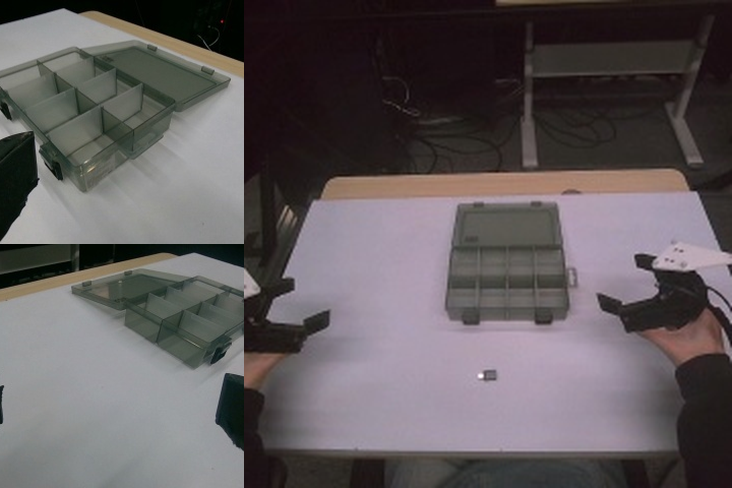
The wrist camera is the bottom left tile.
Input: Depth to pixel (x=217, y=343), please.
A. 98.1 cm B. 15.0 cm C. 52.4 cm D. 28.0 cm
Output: D
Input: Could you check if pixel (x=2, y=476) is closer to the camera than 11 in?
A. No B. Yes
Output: B
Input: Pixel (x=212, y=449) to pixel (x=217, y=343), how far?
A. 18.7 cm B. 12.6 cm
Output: B
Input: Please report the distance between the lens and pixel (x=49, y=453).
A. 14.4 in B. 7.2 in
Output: B
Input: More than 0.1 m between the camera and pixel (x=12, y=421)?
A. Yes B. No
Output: A
